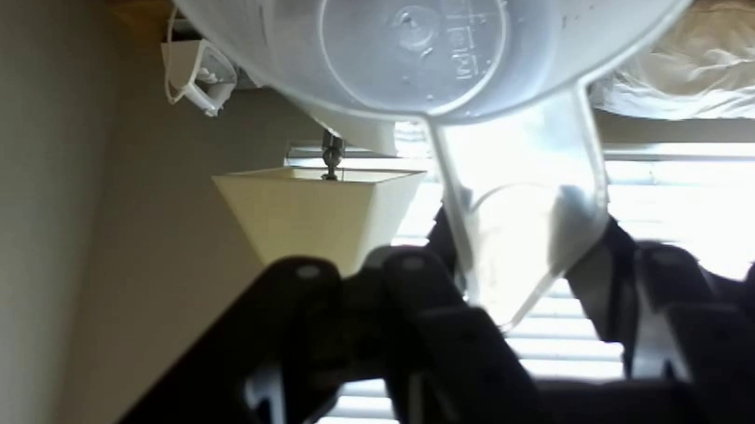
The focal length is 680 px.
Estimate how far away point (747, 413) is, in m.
0.08
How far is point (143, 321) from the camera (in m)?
1.68
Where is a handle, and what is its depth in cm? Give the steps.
Location: (522, 161)
Endpoints: (507, 114), (551, 284)
Size in pixels = √((551 − 507)² + (284 − 114)²) = 176 px
True size ≈ 3.8 cm
Depth = focal length × true size / size in pixels = 680 × 3.8 / 176 = 14.7 cm
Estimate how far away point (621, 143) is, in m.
1.83
